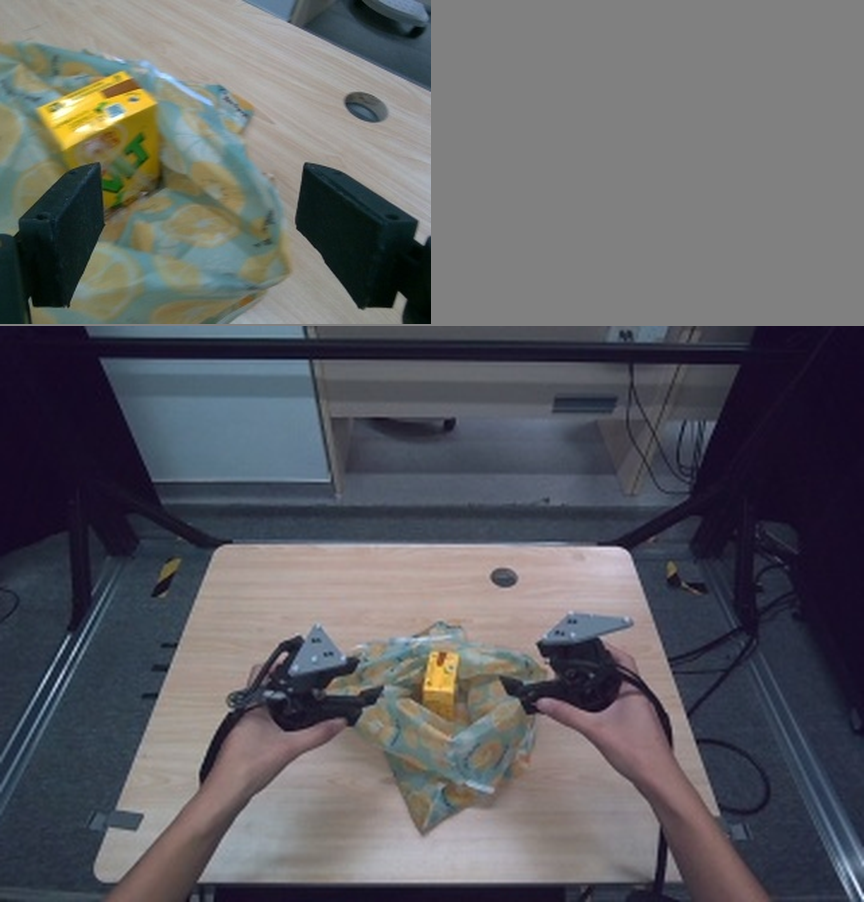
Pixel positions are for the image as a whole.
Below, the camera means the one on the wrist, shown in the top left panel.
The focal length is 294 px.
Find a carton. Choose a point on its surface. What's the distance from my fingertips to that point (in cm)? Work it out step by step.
Where the fingertips would meet: pixel (199, 178), depth: about 11.2 cm
Carton: pixel (101, 131), depth: about 17.2 cm
Ahead = object depth - fingertip depth = 17.2 - 11.2 = 6.0 cm
Right of the fingertips: about -5.2 cm
Down from the fingertips: about -2.4 cm
Total distance = sqrt(ahead^2 + right^2 + down^2) = sqrt(6.0^2 + (-5.2)^2 + (-2.4)^2) = 8.3 cm
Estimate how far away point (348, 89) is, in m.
0.36
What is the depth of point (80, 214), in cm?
7.9
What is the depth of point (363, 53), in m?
1.40
